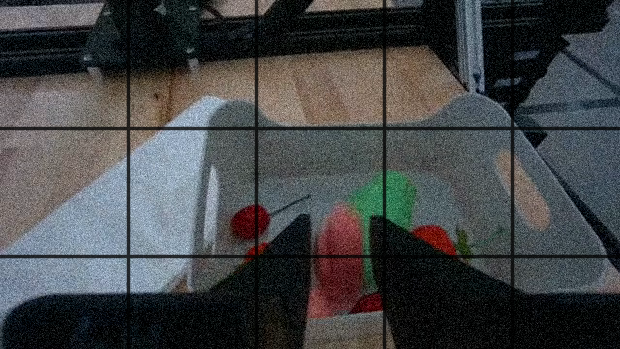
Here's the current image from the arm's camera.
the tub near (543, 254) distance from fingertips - 5.7 inches
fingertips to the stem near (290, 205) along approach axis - 4.9 inches
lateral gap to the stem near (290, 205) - left 1.1 inches
